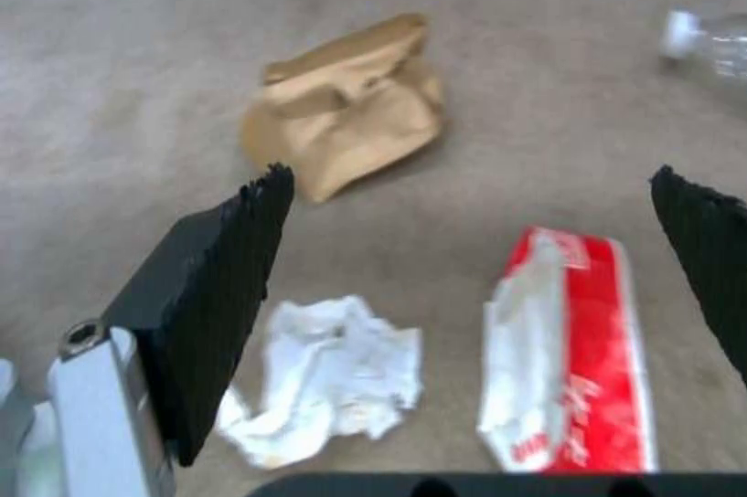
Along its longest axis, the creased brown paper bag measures 6.6in.
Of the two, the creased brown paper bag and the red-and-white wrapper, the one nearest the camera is the red-and-white wrapper.
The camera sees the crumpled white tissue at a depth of 11.3in.
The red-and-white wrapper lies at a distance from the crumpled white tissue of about 6.3in.
